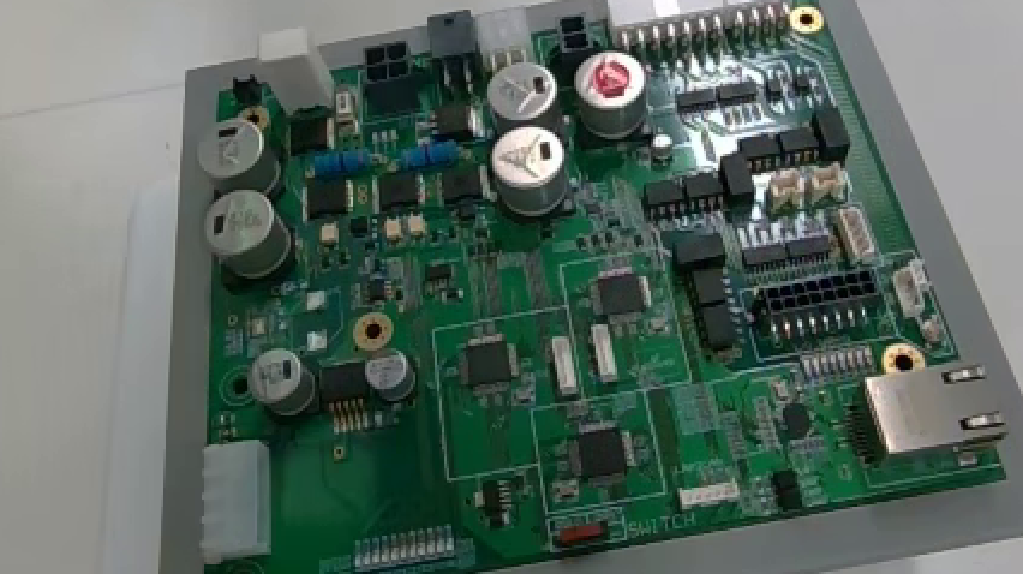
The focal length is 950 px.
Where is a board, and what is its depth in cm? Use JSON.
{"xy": [767, 380], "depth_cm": 20.9}
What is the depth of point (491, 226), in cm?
23.6
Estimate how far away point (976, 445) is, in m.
0.19
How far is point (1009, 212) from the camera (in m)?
0.38
